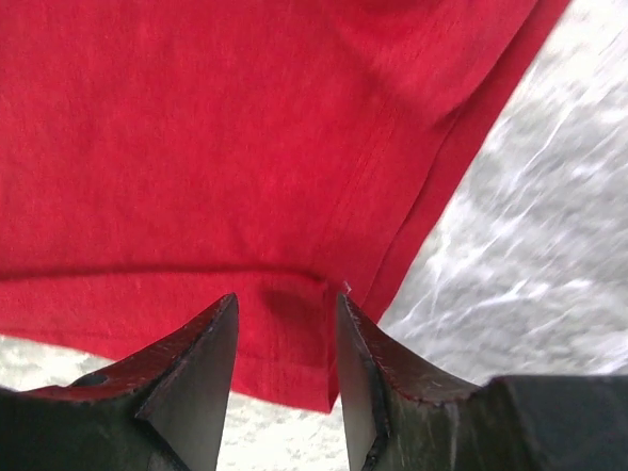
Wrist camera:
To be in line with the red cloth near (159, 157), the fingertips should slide 4.6cm left.
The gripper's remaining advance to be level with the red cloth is 4.3cm.
